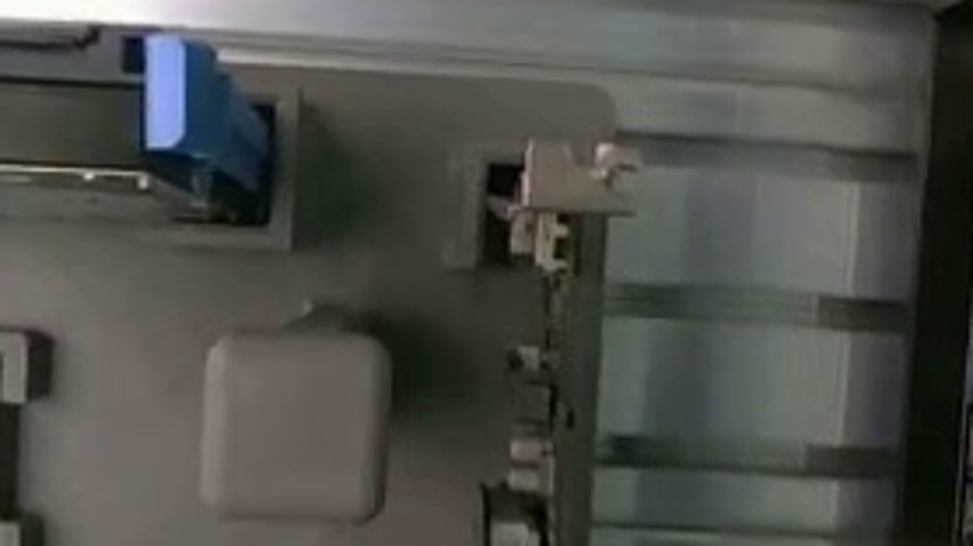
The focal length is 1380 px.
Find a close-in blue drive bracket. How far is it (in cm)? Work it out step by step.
Position in the image: (204, 124)
Edges: (208, 47), (208, 173)
Apparent size = 173 - 47 = 126 px
Physical size ~ 1.9 cm
Distance = focal length * physical size / apparent size = 1380 * 1.9 / 126 = 20.8 cm
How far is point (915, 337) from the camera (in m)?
0.349
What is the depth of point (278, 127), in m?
0.315
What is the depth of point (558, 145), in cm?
23.5
